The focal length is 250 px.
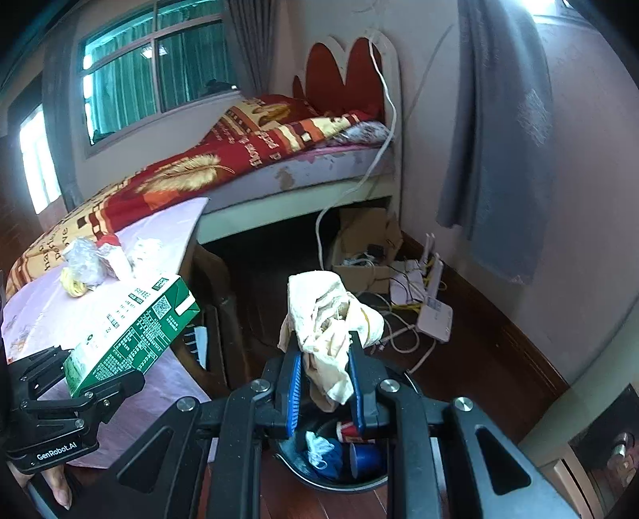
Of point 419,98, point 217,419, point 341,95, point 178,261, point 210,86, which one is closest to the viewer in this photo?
point 217,419

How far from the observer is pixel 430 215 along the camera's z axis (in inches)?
33.03

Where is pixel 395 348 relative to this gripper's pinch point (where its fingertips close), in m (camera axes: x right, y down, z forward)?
(0.213, 0.177, 0.548)

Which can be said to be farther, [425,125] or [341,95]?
[341,95]

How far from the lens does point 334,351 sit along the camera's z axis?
0.321 ft

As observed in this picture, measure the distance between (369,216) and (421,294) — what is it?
387 mm

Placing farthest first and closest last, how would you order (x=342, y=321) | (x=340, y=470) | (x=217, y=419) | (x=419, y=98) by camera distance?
(x=419, y=98) > (x=340, y=470) > (x=342, y=321) > (x=217, y=419)

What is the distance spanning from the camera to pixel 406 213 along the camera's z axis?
3.179ft

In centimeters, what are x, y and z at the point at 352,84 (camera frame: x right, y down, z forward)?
(13.6, -87.8, 86.5)

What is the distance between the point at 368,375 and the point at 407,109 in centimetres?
95.6

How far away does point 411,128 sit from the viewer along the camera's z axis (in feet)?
2.447

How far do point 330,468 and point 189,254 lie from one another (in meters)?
0.507

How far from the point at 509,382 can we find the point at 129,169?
2.739 metres

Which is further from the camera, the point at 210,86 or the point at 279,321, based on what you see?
the point at 210,86

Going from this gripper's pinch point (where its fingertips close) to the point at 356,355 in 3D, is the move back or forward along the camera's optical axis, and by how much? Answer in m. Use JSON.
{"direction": "back", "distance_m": 0.033}

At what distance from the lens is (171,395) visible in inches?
9.79

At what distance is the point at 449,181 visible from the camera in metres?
0.498

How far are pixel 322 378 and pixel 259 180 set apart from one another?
73.4 cm

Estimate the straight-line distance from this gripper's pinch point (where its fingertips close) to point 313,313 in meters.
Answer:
0.029

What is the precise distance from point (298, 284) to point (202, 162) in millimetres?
732

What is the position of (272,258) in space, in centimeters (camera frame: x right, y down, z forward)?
(-23.1, -7.8, 112.4)

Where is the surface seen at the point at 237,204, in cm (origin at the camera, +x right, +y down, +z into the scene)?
(-27.4, -22.8, 73.2)

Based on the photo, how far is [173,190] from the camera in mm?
597

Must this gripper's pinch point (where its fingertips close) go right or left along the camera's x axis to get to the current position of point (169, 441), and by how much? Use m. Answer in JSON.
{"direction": "left", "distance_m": 0.046}

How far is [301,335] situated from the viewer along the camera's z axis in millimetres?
100

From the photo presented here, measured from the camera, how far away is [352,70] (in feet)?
2.682

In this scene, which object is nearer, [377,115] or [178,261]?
[178,261]
